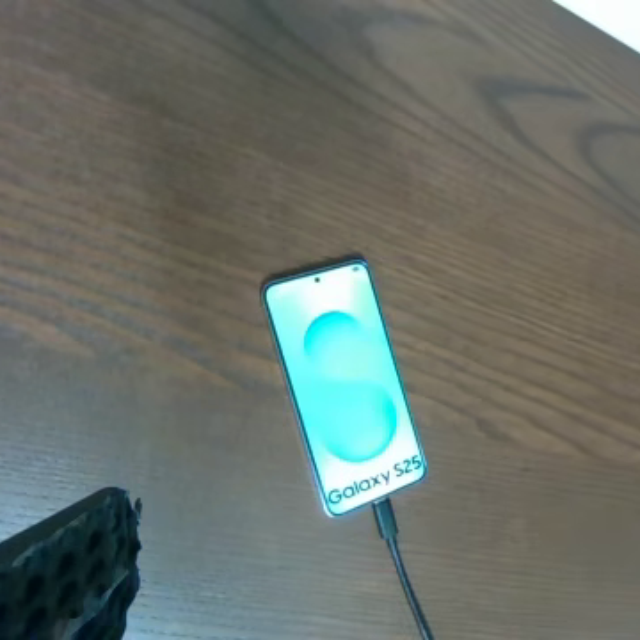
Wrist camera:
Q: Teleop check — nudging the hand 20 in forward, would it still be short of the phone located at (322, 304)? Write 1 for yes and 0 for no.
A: 0
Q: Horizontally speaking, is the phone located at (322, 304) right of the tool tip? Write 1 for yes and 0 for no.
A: 0
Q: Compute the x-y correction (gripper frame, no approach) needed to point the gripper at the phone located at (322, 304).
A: 1.9 in left, 2.9 in down
